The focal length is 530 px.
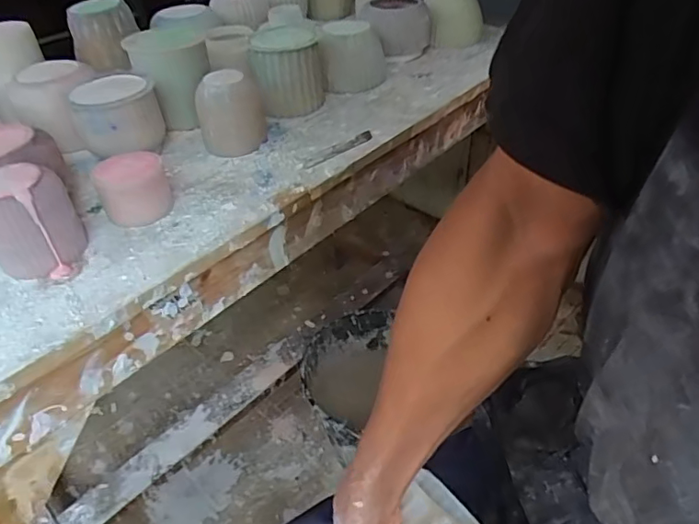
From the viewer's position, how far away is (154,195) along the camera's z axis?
1.676 feet

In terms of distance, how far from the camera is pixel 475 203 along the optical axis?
0.299m

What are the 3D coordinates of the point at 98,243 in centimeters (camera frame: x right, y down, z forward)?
(-23.9, -1.8, 50.4)

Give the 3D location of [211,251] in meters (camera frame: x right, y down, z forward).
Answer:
(-0.126, -0.010, 0.487)

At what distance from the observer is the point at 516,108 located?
0.750 feet

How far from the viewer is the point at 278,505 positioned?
41.47 inches

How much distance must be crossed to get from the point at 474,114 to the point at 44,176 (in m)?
0.587

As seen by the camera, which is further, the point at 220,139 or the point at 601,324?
the point at 220,139

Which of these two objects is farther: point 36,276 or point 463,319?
point 36,276

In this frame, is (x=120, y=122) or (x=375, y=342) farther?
(x=375, y=342)

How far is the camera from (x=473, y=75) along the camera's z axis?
76.1 cm

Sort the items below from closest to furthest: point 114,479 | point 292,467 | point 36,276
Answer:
1. point 36,276
2. point 114,479
3. point 292,467

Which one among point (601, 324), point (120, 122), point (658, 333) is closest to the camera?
point (658, 333)

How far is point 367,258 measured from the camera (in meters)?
1.640

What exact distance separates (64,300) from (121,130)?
8.34 inches

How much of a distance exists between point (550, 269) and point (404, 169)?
43.4 cm

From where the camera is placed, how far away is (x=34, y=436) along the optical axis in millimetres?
443

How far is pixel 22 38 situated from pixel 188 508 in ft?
2.868

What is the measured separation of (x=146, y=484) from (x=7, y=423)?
0.594 metres

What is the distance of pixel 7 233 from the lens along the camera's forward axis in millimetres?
432

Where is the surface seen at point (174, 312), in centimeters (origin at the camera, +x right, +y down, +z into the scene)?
(-16.7, 4.8, 50.5)

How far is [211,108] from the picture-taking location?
57.6 centimetres

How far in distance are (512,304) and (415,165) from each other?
451mm
